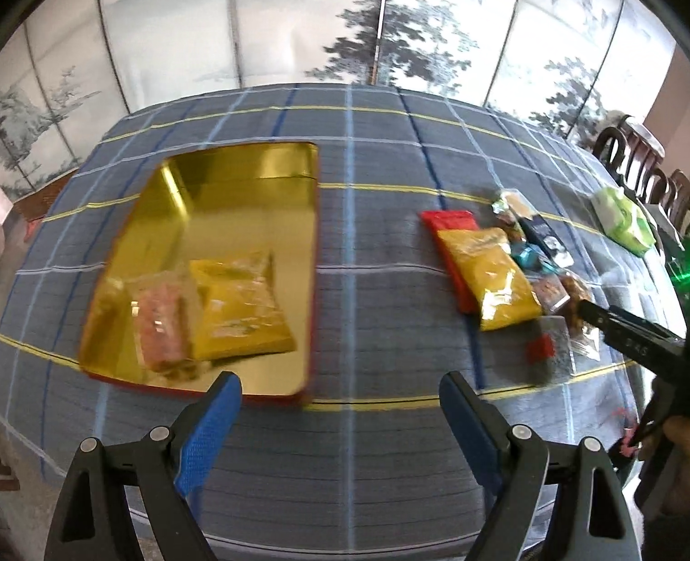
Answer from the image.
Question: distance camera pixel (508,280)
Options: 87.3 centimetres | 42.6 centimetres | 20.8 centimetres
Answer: 20.8 centimetres

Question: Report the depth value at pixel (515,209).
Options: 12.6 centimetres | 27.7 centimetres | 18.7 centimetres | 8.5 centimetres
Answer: 27.7 centimetres

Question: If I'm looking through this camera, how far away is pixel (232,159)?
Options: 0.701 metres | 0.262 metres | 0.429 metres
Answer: 0.262 metres

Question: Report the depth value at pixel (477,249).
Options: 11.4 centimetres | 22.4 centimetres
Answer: 22.4 centimetres

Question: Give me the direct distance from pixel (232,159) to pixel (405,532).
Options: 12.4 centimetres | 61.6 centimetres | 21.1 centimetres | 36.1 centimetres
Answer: 36.1 centimetres

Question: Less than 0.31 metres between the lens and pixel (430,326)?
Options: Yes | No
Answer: Yes

